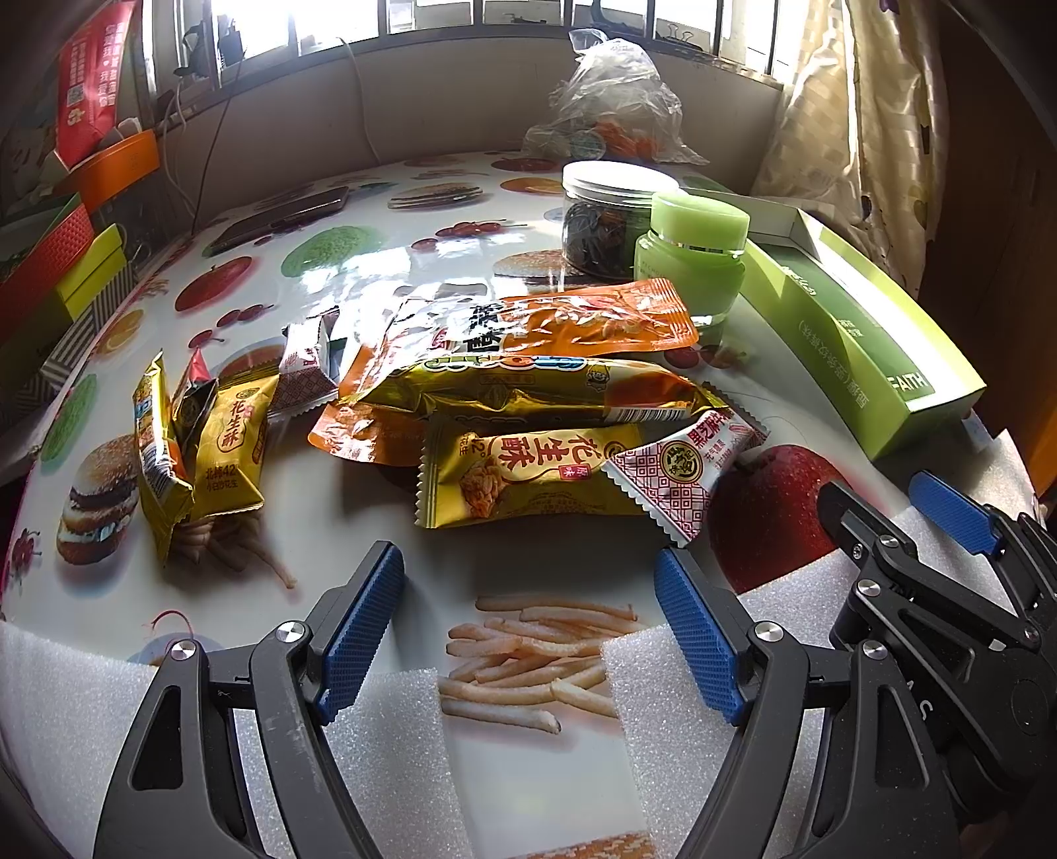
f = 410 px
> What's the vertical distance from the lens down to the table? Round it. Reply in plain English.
The camera is at 12cm.
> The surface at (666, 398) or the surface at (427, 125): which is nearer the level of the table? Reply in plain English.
It's the surface at (666, 398).
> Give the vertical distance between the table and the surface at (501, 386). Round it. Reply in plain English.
It's 3cm up.
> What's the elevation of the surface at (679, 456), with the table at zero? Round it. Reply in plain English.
Its height is 2cm.
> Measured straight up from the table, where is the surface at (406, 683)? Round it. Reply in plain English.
It's 0cm up.
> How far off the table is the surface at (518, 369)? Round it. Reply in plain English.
It's 3cm up.
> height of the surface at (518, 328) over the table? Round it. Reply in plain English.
Its height is 2cm.
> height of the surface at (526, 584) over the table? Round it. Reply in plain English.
Its height is 0cm.
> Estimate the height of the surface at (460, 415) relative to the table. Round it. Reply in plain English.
It's 2cm up.
